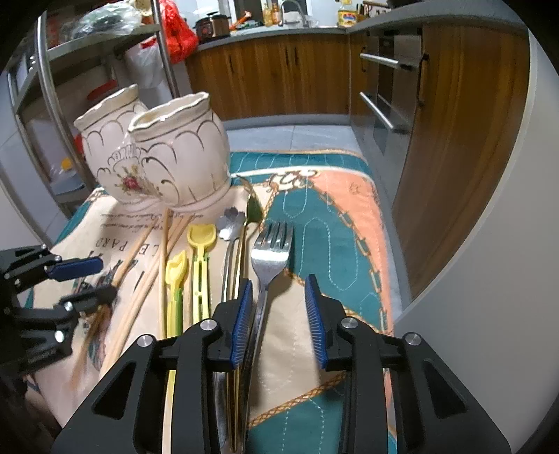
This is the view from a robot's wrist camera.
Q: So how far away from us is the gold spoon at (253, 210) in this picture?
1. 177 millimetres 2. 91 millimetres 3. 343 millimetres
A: 1
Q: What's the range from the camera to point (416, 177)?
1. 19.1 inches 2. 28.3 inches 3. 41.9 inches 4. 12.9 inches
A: 1
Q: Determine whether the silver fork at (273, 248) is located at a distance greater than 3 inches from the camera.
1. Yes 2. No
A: 1
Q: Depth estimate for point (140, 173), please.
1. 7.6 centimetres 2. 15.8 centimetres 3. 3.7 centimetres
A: 2
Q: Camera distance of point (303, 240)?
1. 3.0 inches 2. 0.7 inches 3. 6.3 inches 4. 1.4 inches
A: 3
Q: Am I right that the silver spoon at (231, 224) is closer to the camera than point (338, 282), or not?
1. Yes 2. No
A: 2
